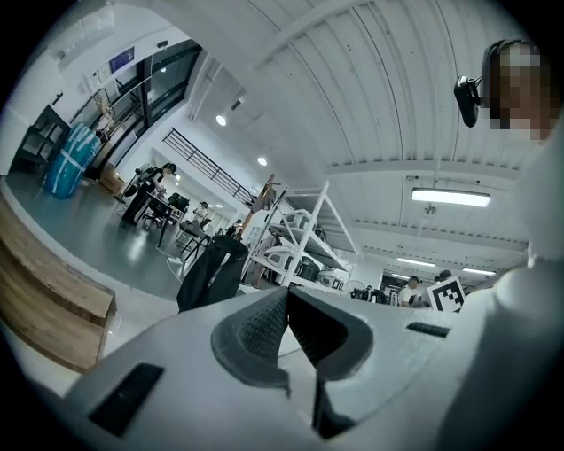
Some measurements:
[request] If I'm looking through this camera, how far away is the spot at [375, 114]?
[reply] The camera is 1.05 metres from the spot at [375, 114].
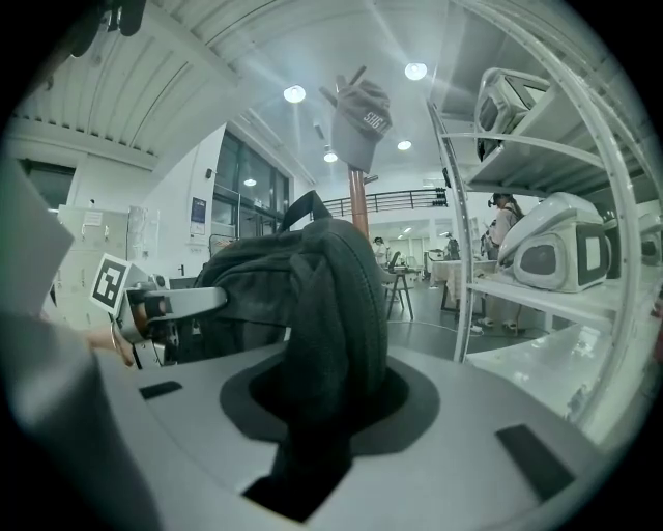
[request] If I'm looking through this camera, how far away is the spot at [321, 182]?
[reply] The camera is 5.77 metres from the spot at [321, 182].
